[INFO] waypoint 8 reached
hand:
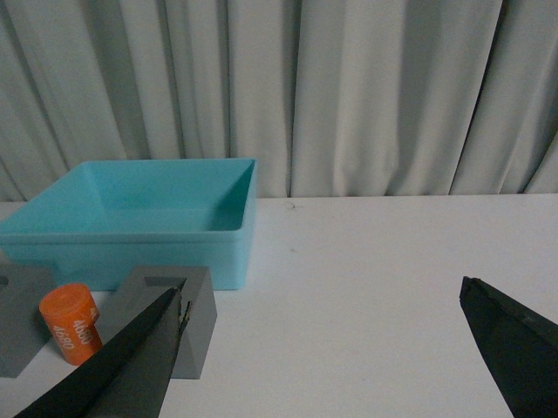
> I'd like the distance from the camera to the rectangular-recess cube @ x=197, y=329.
356 mm
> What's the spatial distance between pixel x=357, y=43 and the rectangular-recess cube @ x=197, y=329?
475 mm
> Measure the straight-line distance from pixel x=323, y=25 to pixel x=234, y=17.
135 mm
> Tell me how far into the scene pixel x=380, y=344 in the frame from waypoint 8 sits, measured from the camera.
398 mm
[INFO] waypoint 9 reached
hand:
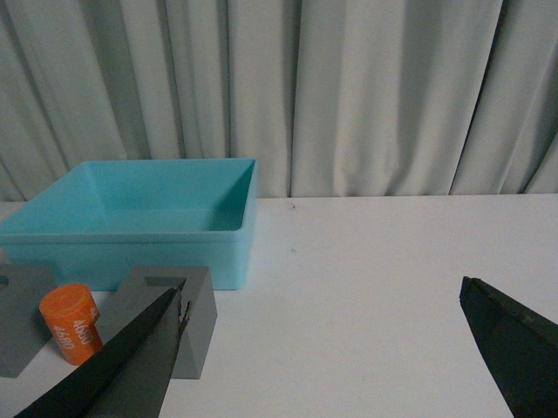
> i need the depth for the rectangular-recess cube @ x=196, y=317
352 mm
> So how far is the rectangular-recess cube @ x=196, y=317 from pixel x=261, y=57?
416 mm
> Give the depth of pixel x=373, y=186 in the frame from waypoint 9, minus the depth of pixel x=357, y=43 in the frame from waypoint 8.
158 mm
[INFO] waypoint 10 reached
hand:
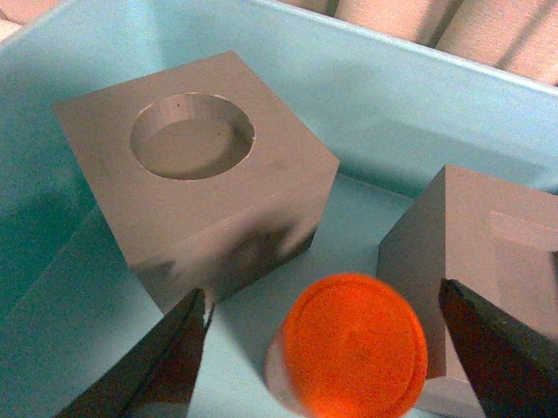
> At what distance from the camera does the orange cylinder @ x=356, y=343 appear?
106 mm
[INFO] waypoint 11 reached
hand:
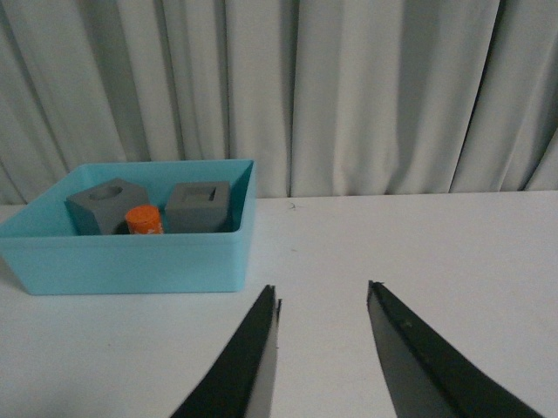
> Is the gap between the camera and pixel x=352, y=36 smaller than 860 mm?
yes
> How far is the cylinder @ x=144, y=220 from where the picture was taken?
483 mm
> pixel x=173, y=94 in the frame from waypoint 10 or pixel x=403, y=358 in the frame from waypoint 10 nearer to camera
pixel x=403, y=358 in the frame from waypoint 10
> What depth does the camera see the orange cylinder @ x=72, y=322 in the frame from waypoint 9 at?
346 mm
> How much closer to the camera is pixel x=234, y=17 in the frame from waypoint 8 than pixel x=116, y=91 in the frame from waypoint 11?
83 mm
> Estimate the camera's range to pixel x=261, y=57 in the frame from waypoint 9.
558 mm
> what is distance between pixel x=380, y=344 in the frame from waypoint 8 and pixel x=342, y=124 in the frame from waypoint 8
374 mm
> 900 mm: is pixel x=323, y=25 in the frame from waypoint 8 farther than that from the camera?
no
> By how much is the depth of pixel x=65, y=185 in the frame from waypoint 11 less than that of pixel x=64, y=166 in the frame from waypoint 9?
106 mm
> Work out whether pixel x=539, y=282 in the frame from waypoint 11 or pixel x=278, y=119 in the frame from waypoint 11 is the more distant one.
pixel x=278, y=119 in the frame from waypoint 11
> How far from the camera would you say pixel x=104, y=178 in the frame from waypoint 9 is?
630 mm
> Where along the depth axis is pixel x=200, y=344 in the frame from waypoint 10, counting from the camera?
95 mm
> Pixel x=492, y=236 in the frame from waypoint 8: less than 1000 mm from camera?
yes
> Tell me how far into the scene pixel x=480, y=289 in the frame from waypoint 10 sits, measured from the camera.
124 mm
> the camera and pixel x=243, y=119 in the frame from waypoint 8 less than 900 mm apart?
yes
